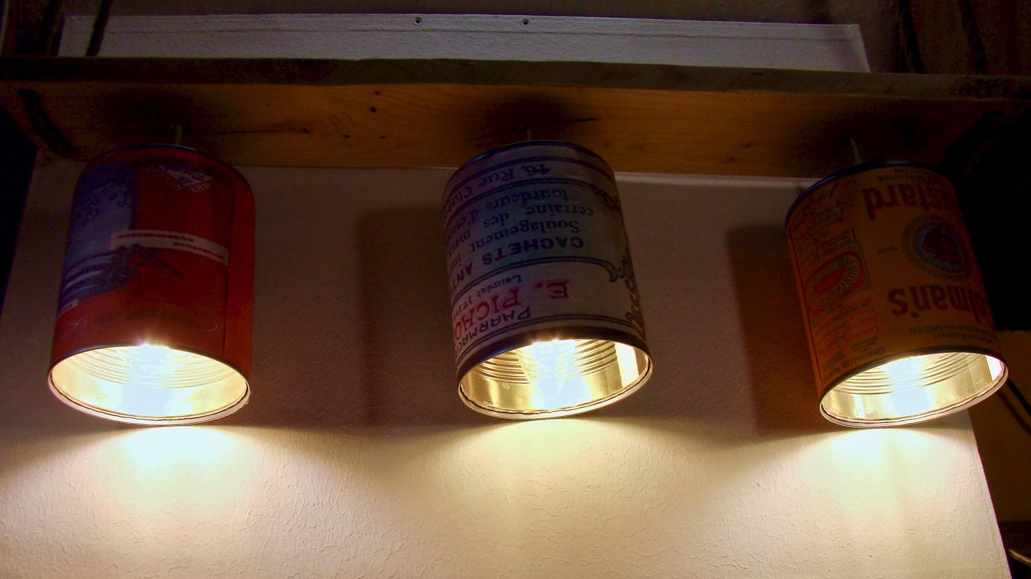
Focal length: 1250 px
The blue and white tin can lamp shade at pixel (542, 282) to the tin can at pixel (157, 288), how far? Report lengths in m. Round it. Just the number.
0.29
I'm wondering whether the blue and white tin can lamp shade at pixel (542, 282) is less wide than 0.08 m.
No.
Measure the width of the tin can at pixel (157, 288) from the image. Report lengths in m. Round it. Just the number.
0.15
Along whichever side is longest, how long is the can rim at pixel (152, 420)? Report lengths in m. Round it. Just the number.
0.16
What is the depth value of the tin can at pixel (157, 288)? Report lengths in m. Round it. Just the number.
0.92
